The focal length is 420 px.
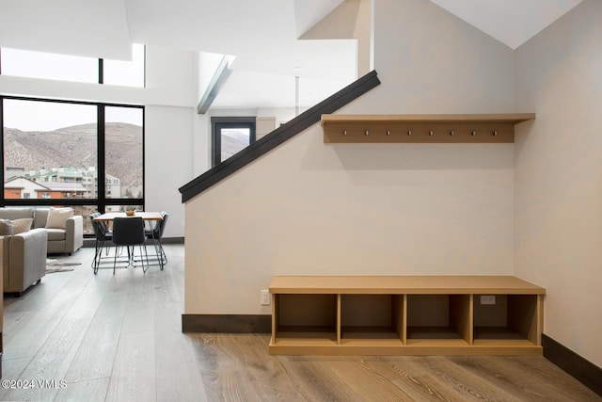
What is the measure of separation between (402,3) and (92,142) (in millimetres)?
7379

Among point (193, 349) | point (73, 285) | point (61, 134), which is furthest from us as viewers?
point (61, 134)

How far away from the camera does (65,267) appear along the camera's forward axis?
6.10 meters

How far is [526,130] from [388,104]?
104 cm

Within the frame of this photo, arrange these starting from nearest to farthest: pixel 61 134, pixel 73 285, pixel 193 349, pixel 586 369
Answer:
1. pixel 586 369
2. pixel 193 349
3. pixel 73 285
4. pixel 61 134

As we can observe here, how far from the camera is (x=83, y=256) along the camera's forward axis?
23.6 feet

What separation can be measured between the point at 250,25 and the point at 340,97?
1.37m

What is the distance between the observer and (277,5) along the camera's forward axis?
3.56m

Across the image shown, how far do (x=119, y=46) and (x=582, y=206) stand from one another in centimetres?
463

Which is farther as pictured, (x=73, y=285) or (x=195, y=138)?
(x=195, y=138)

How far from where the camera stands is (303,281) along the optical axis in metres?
3.09

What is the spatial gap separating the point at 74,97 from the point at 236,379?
7656 millimetres

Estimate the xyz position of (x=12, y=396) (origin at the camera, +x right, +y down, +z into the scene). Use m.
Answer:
(-1.58, 1.07, 2.28)

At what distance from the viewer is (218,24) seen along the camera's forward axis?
396cm

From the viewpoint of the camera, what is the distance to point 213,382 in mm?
2461

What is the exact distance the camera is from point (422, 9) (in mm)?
3332

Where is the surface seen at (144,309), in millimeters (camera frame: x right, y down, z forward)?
(-1497, 1034, 3979)

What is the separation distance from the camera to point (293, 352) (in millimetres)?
2908

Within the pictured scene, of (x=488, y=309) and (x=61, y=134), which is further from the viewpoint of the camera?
(x=61, y=134)

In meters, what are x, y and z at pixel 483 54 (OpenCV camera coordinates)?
(1.45, -1.17, 3.31)

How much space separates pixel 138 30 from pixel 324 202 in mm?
2628

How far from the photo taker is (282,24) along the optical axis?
396 cm

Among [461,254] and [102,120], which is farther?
[102,120]
